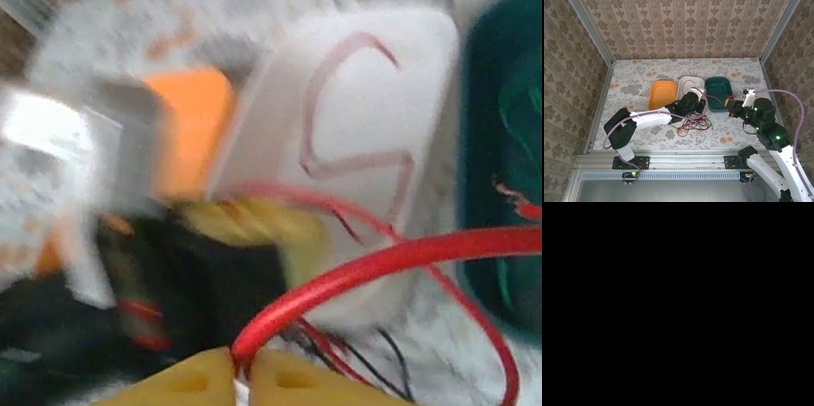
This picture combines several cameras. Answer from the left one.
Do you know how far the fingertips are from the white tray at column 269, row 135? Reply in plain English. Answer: Straight-line range from the fingertips to the white tray at column 269, row 135: 16.3 in.
